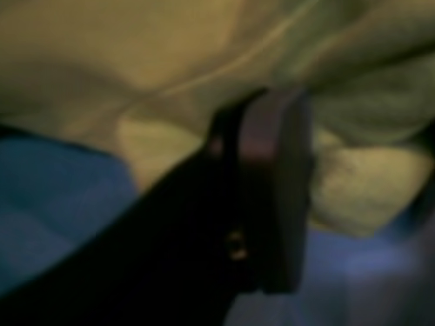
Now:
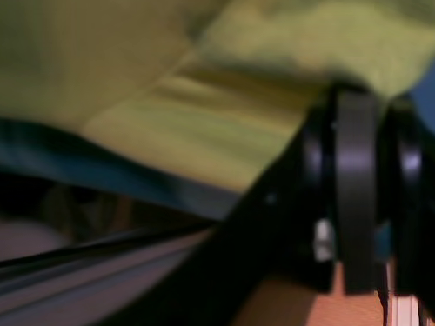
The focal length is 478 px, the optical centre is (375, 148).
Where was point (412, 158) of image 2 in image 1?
on the gripper
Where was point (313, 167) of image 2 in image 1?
on the gripper
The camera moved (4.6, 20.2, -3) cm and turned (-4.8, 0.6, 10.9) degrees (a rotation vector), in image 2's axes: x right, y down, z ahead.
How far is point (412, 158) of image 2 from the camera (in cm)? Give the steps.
Same point in image 1: it moves with the camera, so can't triangulate
Estimated depth ≈ 9.2 cm
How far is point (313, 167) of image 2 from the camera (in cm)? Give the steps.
Same point in image 1: it moves with the camera, so can't triangulate
Estimated depth ≈ 8.9 cm
